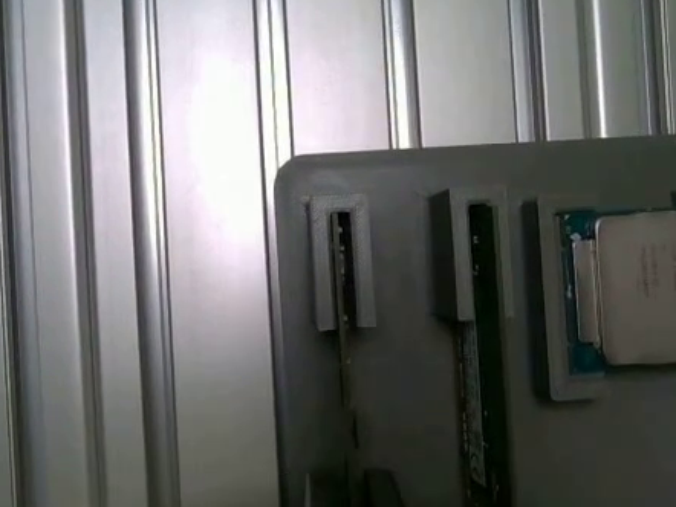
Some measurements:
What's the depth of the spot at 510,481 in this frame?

Looks like 0.160m.

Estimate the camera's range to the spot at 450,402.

The depth is 0.179m.

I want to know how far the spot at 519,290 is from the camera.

About 0.181m from the camera.

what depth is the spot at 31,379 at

Close to 0.176m.

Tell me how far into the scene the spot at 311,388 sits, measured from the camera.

The depth is 0.177m.

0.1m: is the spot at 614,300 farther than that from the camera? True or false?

true

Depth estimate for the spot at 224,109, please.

Approximately 0.183m.

